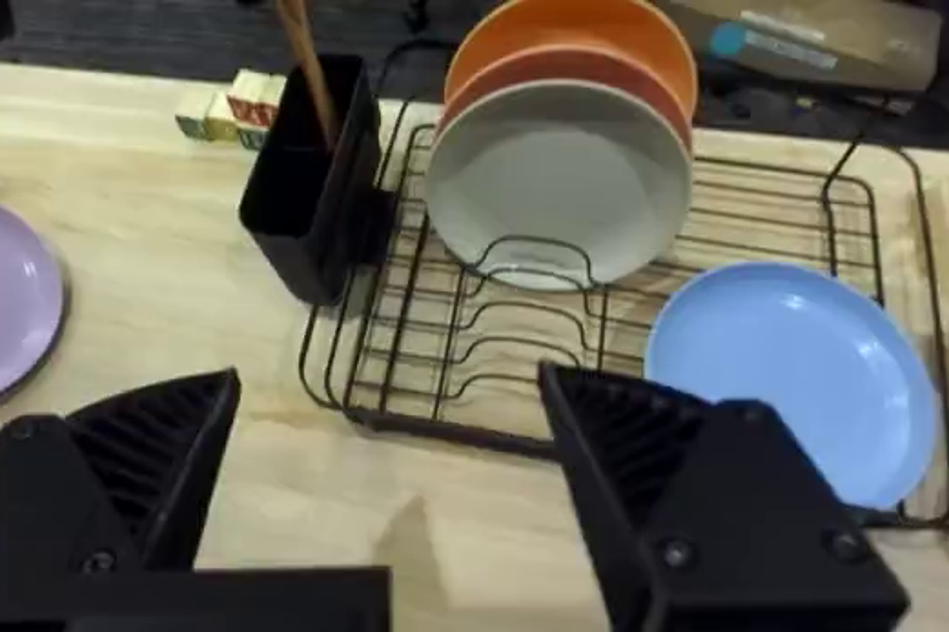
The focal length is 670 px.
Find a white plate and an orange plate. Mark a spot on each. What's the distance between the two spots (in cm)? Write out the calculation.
White plate: at (554, 183), depth ≈ 46.5 cm
Orange plate: at (572, 53), depth ≈ 39.9 cm
Gap across the image ≈ 6.5 cm
Depth gap = 46.5 − 39.9 = 6.6 cm
Distance = √(gap across the image² + depth gap²) = √(6.5² + 6.6²) = 9.3 cm
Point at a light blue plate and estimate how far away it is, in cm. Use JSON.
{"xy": [782, 372], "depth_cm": 45.5}
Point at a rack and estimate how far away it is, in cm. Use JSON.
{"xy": [554, 346], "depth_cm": 50.1}
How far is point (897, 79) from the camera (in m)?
1.66
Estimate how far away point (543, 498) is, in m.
0.46
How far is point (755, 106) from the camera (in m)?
1.74
